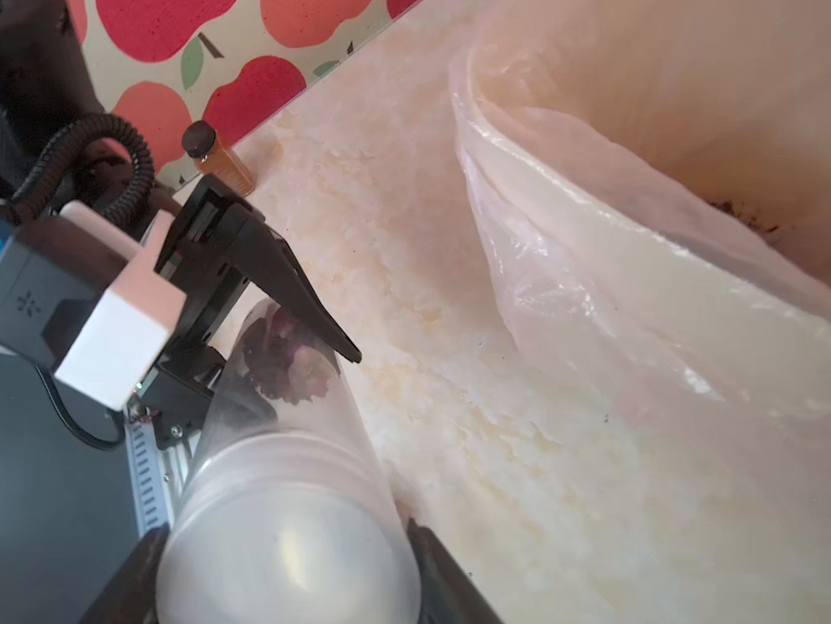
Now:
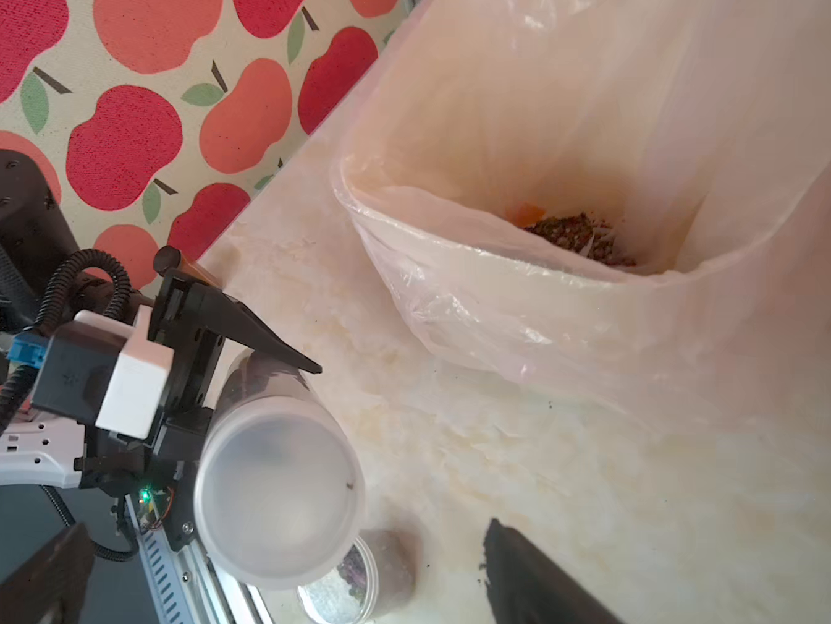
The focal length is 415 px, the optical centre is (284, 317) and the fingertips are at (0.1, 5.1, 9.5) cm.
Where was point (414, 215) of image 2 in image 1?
[572, 163]
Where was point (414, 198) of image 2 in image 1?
[573, 136]
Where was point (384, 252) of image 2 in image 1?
[493, 202]
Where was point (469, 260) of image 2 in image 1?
[641, 252]
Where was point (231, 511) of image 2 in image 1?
[214, 605]
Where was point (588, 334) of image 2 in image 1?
[787, 405]
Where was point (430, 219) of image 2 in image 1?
[599, 175]
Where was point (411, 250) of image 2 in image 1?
[539, 211]
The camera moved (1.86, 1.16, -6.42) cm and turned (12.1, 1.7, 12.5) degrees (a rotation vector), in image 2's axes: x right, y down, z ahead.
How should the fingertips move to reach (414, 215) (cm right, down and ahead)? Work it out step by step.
Match in image 1: (572, 163)
Lens distortion: small
Without the rotation = (572, 163) rotated by (-12.1, -1.7, -12.5) degrees = (509, 207)
Parallax in x = 509 - 414 = 95 px
Pixels from centre = 509 - 284 = 225 px
Depth = (focal length · move right - pixels from centre · move ahead) / parallax = (415 · 1.86 - 225 · (-6.42)) / 95 = (771.9 - (-1444.5)) / 95 = 2216.4 / 95 = 23.3 cm
Right of the camera ≈ 7.3 cm
Down from the camera ≈ -5.3 cm
Offset = (right, down, depth) - fingertips = (7.3, -5.3, 23.3) - (0.1, 5.1, 9.5) = (7.2, -10.4, 13.8) cm
Is that point where the fingertips would close? no
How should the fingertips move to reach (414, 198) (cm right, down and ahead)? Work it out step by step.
Match in image 1: (573, 136)
Lens distortion: small
Without the rotation = (573, 136) rotated by (-12.1, -1.7, -12.5) degrees = (502, 184)
Parallax in x = 502 - 414 = 88 px
Pixels from centre = 502 - 284 = 218 px
Depth = (focal length · move right - pixels from centre · move ahead) / parallax = (415 · 1.86 - 218 · (-6.42)) / 88 = (771.9 - (-1399.56)) / 88 = 2171.46 / 88 = 24.7 cm
Right of the camera ≈ 7.8 cm
Down from the camera ≈ -6.5 cm
Offset = (right, down, depth) - fingertips = (7.8, -6.5, 24.7) - (0.1, 5.1, 9.5) = (7.7, -11.6, 15.2) cm
Is that point where the fingertips would close? no
